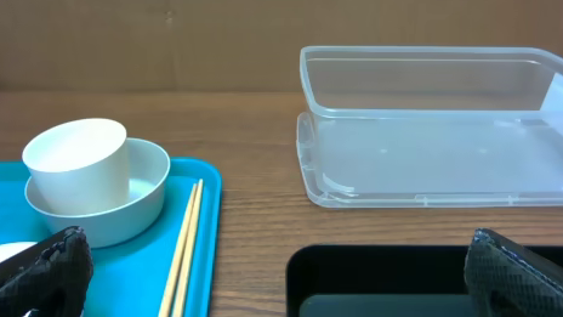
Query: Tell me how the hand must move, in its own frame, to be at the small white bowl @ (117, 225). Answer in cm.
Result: Move 13.3 centimetres to the left, 15.3 centimetres down and 17.9 centimetres forward.
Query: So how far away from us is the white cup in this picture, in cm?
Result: Roughly 31.2 centimetres from the viewpoint.
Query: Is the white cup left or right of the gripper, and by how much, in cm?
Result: Close to 16.2 centimetres to the left.
